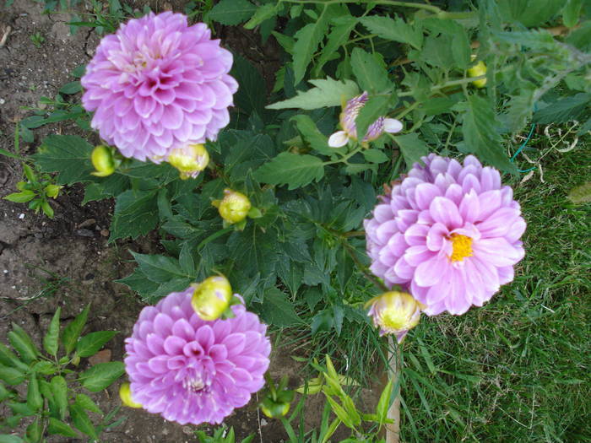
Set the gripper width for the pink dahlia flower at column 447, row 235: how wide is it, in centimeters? ~10.6 centimeters
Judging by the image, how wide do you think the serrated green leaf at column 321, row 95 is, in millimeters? ~20 millimeters
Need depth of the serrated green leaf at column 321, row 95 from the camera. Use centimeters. ~50.6 centimeters
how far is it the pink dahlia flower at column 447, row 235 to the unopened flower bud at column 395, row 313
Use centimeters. ~6.3 centimeters
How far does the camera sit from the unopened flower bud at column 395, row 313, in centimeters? ~48.0 centimeters
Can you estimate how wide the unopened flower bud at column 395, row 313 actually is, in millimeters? ~37 millimeters
